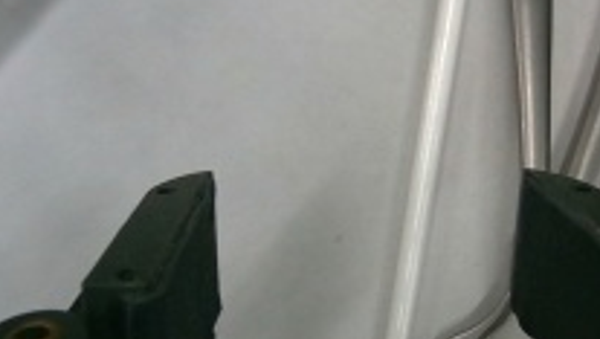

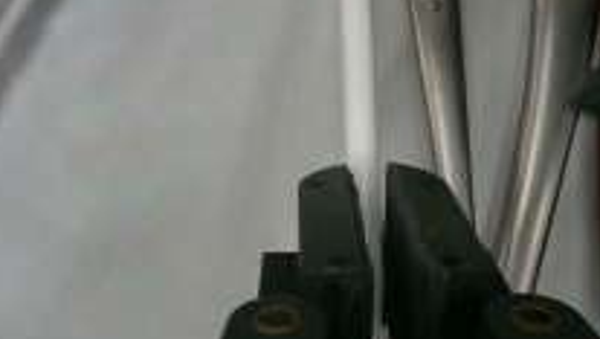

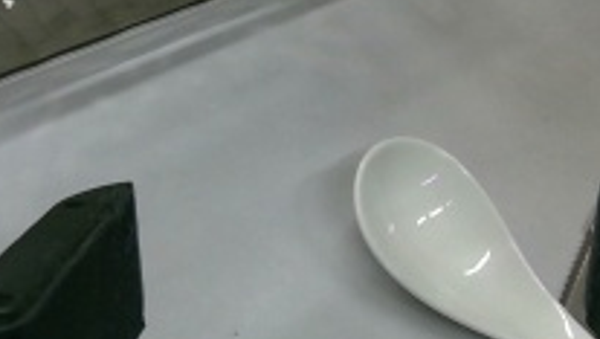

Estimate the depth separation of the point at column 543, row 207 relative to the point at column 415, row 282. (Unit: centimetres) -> 3.0
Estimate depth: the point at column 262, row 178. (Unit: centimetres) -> 19.6
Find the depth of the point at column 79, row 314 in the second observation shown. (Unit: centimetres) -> 15.0
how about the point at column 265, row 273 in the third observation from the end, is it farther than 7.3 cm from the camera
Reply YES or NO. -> YES.
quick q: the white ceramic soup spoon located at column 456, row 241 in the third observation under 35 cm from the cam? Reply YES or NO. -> YES.
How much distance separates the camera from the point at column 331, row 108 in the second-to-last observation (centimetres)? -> 15.5
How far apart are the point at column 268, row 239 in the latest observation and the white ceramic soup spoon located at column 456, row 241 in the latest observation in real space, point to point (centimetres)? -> 5.5
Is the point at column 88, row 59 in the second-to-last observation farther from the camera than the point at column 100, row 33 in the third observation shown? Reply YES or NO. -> NO.
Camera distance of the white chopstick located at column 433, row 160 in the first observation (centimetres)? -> 14.9
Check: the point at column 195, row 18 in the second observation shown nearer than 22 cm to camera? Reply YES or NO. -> YES.
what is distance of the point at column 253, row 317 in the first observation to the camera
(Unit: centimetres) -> 14.0
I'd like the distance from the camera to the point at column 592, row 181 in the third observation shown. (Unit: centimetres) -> 21.0
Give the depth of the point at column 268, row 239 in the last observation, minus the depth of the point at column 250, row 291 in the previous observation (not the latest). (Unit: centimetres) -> 3.3
